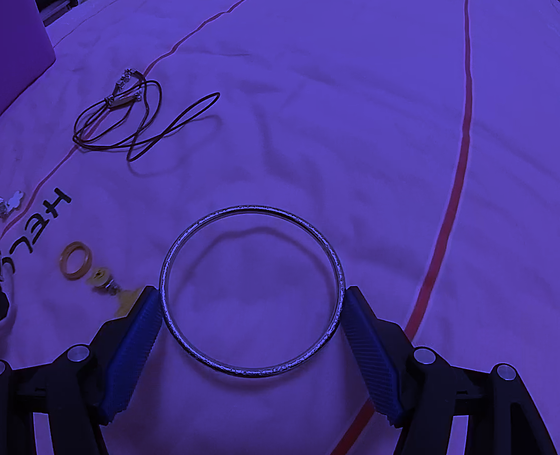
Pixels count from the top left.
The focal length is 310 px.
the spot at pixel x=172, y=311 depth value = 12.9 cm
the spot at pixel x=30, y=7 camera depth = 19.2 cm
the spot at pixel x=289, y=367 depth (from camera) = 11.2 cm
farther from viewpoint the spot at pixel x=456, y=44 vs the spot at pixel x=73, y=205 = the spot at pixel x=456, y=44
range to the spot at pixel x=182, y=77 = 20.8 cm
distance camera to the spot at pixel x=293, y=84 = 19.5 cm
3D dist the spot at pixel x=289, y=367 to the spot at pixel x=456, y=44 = 30.6 cm
